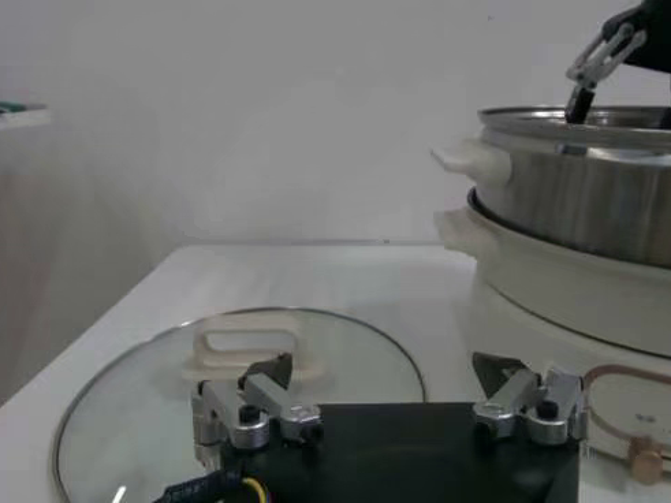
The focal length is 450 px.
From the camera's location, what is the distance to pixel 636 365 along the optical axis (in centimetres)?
26.2

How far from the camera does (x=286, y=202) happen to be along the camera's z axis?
706 millimetres

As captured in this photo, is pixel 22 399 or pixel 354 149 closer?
pixel 22 399

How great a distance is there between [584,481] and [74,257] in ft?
2.55

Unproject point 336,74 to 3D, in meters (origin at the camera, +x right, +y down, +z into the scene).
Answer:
(0.003, -0.249, 0.634)

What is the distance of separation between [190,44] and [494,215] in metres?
0.51

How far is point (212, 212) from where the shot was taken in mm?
719

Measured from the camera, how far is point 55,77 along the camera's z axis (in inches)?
26.11

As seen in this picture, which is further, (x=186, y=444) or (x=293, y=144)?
(x=293, y=144)

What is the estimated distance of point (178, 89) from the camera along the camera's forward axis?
657mm

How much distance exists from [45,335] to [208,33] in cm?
59.4

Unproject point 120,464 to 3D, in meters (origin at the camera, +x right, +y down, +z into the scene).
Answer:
(-0.148, 0.147, 0.316)

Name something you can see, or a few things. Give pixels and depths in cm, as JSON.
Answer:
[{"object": "steamer wall", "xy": [644, 192], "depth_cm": 23.1}]

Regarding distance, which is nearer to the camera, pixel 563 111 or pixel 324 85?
pixel 563 111

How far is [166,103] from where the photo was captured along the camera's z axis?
665mm

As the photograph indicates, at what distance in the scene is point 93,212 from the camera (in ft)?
2.40

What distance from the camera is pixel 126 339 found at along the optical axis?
0.47 m

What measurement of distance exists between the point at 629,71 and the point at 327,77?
0.42 metres
